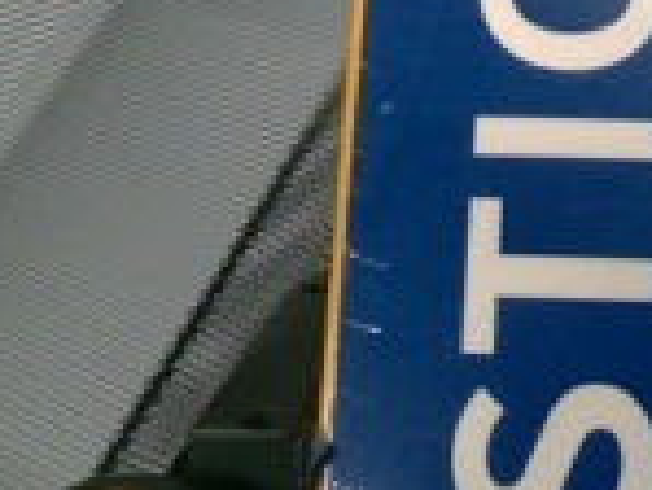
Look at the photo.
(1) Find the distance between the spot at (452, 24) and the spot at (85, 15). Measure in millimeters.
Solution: Approximately 367 mm.
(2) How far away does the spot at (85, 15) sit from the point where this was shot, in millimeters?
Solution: Approximately 423 mm.
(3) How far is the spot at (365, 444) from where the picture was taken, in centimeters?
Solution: Approximately 7.4 cm.
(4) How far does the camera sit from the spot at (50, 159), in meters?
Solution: Approximately 0.391 m.
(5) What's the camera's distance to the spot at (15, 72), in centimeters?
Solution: Approximately 42.3 cm.
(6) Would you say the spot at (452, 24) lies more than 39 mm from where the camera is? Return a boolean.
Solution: True
